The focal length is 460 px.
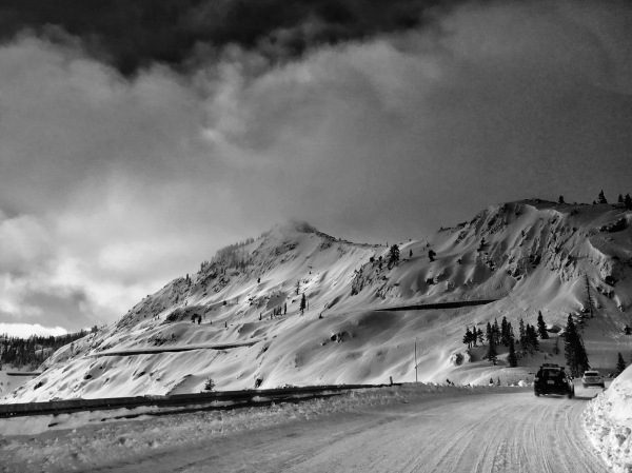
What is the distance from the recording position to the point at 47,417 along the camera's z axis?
42.2 feet

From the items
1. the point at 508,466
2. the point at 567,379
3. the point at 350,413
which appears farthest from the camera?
the point at 567,379

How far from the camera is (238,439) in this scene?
11.9 m

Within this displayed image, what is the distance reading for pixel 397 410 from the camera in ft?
66.6

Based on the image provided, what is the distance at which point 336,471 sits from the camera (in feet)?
27.3

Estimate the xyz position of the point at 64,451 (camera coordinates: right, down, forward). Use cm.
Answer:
(-551, 471, 1001)

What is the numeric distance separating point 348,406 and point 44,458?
1439 cm

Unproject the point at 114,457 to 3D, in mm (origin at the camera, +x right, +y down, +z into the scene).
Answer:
(-4329, 4748, 9797)

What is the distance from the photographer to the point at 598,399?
1814cm

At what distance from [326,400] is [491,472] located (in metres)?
16.4

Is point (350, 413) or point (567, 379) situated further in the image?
point (567, 379)

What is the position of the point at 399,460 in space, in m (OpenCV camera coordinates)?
(1.70, 4.55, 9.25)

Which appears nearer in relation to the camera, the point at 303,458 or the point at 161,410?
the point at 303,458

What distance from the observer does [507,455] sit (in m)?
9.85

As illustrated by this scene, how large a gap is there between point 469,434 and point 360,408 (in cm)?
891

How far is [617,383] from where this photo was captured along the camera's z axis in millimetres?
15695

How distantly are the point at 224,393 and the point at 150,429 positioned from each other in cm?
971

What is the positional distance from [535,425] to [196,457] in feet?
36.5

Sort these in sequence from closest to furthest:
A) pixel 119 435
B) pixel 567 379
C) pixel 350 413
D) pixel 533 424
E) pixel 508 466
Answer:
pixel 508 466 < pixel 119 435 < pixel 533 424 < pixel 350 413 < pixel 567 379

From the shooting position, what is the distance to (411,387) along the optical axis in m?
35.8

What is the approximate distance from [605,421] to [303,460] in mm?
8414

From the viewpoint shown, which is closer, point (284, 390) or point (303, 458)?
point (303, 458)

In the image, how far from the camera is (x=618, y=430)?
9.76 metres
